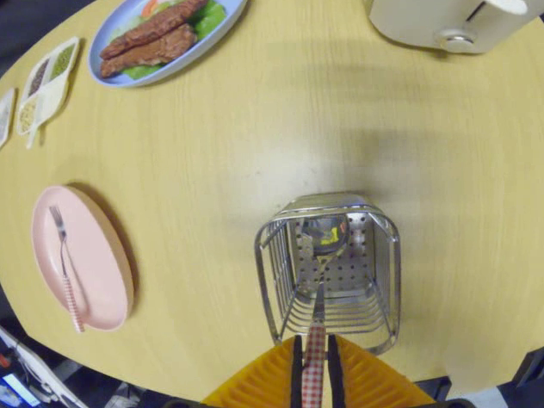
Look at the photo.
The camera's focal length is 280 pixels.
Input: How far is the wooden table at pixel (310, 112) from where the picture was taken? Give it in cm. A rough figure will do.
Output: 23
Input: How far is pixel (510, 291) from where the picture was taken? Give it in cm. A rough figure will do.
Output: 20
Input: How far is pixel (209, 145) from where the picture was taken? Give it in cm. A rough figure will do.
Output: 25
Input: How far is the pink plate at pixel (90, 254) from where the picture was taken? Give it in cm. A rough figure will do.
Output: 30
